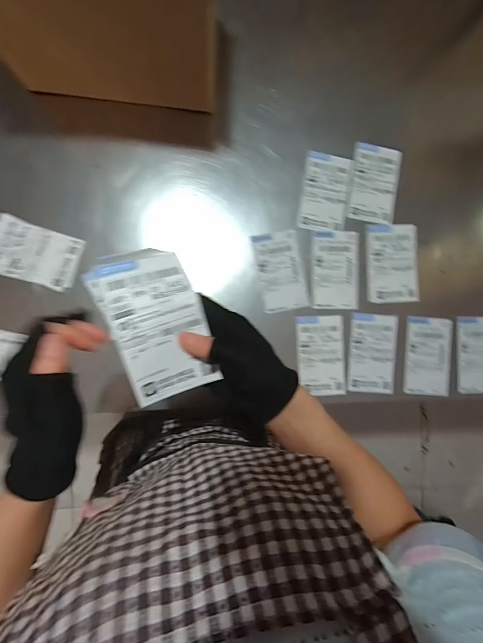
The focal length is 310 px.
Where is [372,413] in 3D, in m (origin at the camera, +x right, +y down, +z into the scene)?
(0.586, 0.414, 1.393)

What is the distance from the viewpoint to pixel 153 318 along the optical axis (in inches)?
10.66

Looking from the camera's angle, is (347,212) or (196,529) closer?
(196,529)

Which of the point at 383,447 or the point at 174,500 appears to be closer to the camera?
the point at 174,500

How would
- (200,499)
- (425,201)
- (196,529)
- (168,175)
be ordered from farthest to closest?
(425,201)
(168,175)
(200,499)
(196,529)

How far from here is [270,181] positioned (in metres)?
0.524

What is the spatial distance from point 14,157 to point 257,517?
614 mm

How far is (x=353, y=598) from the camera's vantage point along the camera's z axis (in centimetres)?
16.4

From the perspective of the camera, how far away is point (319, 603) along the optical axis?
0.527ft

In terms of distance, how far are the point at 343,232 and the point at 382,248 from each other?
0.072m

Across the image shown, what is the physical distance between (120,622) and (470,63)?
0.971 metres

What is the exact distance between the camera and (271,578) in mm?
169

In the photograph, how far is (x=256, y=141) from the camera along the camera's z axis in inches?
20.52

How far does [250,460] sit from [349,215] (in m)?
0.431

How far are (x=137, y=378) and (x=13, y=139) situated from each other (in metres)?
0.485

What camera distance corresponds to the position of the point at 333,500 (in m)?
0.228

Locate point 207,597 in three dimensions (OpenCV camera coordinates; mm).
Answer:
(-18, 147, 165)

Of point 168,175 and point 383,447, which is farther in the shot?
point 383,447

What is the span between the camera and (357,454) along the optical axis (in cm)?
31.9

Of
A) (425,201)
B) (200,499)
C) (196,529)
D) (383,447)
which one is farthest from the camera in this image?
(383,447)

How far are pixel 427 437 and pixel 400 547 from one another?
1.333 meters

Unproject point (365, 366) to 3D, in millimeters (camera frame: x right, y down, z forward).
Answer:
(209, 77, 524)

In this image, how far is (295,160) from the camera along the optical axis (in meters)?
0.515
